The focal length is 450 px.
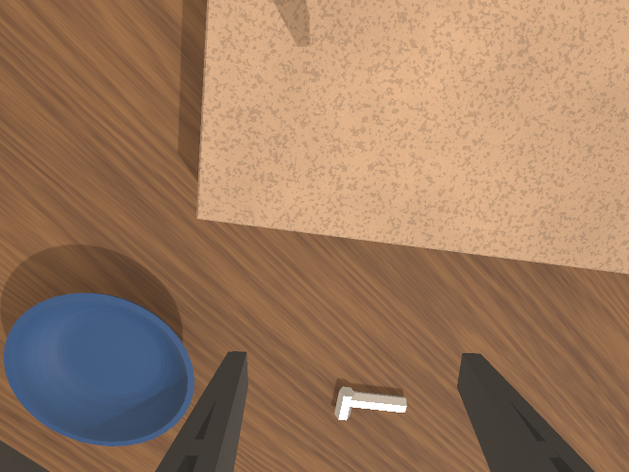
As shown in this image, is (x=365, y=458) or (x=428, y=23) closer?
(x=428, y=23)

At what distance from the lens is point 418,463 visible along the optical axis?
250 mm

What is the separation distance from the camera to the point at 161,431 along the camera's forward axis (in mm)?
215

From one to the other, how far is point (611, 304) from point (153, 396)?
23.0 cm

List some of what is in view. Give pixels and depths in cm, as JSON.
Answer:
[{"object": "box", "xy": [435, 118], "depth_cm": 15.8}, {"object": "hex key", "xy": [366, 402], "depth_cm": 22.5}, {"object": "bowl", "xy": [99, 369], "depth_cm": 21.9}]

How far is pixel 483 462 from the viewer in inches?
9.87

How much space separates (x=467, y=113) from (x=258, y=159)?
2.99 inches

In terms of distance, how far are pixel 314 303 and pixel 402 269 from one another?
0.147 feet

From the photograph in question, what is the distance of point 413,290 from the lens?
0.211 m

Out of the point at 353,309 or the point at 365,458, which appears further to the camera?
the point at 365,458

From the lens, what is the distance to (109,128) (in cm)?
18.2

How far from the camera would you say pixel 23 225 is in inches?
7.70

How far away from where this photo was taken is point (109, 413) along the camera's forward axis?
22.3 cm

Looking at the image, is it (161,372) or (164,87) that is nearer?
(164,87)

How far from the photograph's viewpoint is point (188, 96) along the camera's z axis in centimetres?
17.8

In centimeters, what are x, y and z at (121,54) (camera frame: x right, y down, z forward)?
(-7.4, -7.0, 17.2)

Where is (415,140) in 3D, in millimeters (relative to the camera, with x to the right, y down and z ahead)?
(36, -34, 160)

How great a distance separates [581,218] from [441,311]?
0.074 m
